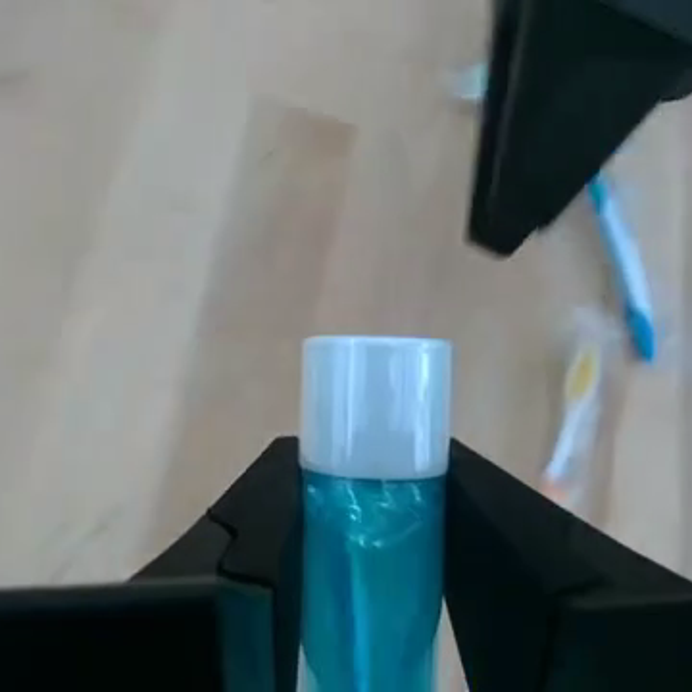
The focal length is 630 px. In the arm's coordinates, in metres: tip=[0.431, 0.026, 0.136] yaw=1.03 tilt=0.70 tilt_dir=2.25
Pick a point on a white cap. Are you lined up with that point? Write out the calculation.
White cap: pixel (375, 400)
Going straight down, the gripper lands at: (370, 460)
Gap right in the image ≈ -0.008 m
Gap up in the image ≈ 0.006 m
Image right, in the arm's axes = (cos(yaw), sin(yaw)) = (cos(1.03), sin(1.03)) = (0.515, 0.857)
Image up, in the arm's axes = (-sin(yaw), cos(yaw)) = (-0.857, 0.515)
Move = gap right × image right + gap up × image up = -0.008 × (0.515, 0.857) + 0.006 × (-0.857, 0.515) = (-0.009, -0.004) m
New position = tip + move = (0.431, 0.026) + (-0.009, -0.004) = (0.422, 0.022) m
Length of the move = √((-0.009)² + (-0.004)²) = 0.010 m
Lined up (within 0.02 m)? 0.010 < 0.02, so yes
